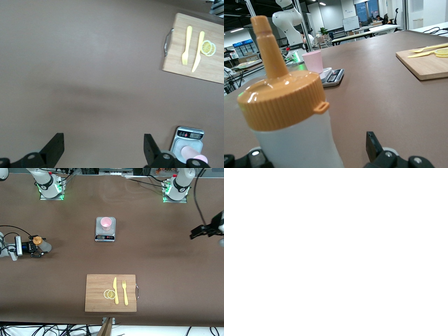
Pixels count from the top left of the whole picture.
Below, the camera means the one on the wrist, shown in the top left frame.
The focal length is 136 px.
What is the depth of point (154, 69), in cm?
58.3
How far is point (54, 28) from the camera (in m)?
0.507
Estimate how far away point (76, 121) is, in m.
0.578
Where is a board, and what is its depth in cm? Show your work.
Pixel: (178, 66)
Opposite edges: (192, 77), (205, 21)
Size in pixels = √((205 - 192)² + (77 - 21)²) = 57 px
Actual size ≈ 24.2 cm
Distance from the camera = focal length × actual size / size in pixels = 136 × 24.2 / 57 = 57.7 cm
